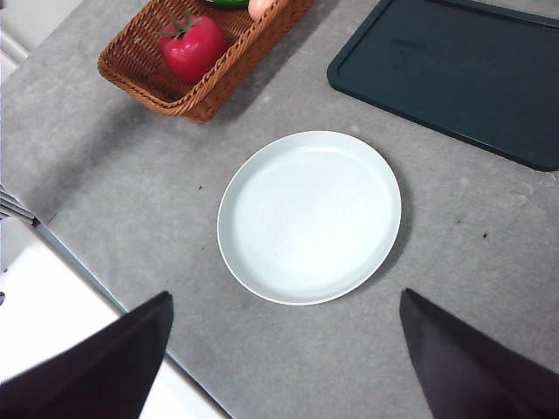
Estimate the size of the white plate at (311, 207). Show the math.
Real size ≈ 18.5 cm
Edge pixels: (217, 217), (399, 217)
Apparent size = 399 - 217 = 182 px
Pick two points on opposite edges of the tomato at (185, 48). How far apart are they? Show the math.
Real size ≈ 7.9 cm
Edge pixels: (169, 66), (212, 20)
Apparent size = √((212 - 169)² + (66 - 20)²) = 63 px
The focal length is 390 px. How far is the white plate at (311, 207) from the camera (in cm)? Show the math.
Depth = focal length · real size / apparent size = 390 · 18.5 / 182 = 39.6 cm
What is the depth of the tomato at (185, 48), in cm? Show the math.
Depth = focal length · real size / apparent size = 390 · 7.9 / 63 = 48.9 cm
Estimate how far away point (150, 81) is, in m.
0.56
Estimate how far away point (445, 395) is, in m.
0.10
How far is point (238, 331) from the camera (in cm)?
37.6
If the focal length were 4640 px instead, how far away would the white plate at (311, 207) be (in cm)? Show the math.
Depth = focal length · real size / apparent size = 4640 · 18.5 / 182 = 471.6 cm
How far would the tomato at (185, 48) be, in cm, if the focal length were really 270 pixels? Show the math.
Depth = focal length · real size / apparent size = 270 · 7.9 / 63 = 33.9 cm
